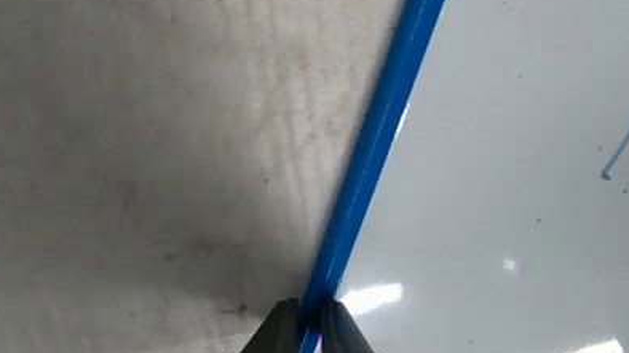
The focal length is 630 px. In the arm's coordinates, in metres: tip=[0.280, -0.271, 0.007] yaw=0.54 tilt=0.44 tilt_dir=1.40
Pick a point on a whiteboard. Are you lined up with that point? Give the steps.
Whiteboard: at (615, 103)
Spot straight below the gripper: (285, 318)
Offset right in the picture ≈ 0.076 m
Offset up in the picture ≈ 0.048 m
Picture right, in the arm's axes = (cos(yaw), sin(yaw)) = (cos(0.54), sin(0.54)) = (0.858, 0.514)
Picture up, in the arm's axes = (-sin(yaw), cos(yaw)) = (-0.514, 0.858)
Move = offset right × picture right + offset up × picture up = 0.076 × (0.858, 0.514) + 0.048 × (-0.514, 0.858) = (0.041, 0.080) m
Goal = tip + move = (0.280, -0.271) + (0.041, 0.080) = (0.321, -0.191) m
Length of the move = √(0.041² + 0.080²) = 0.090 m
Lined up (within 0.02 m)? 0.090 ≥ 0.02, so no
